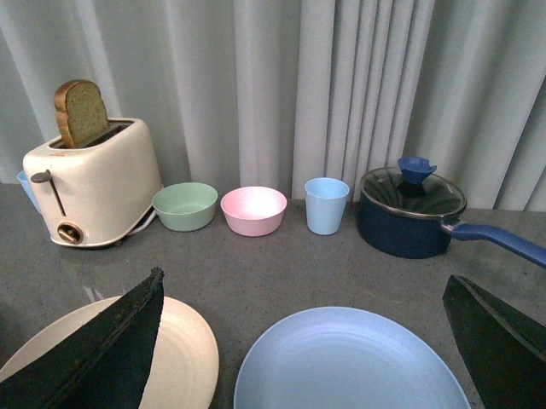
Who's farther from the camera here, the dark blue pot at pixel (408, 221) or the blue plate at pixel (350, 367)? The dark blue pot.
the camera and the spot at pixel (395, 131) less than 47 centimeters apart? No.
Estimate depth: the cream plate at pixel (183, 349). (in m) 0.387 meters.
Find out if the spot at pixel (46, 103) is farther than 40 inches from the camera No.
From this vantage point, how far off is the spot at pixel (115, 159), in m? 0.540 meters.
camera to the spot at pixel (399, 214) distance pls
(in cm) 51.3 centimeters.
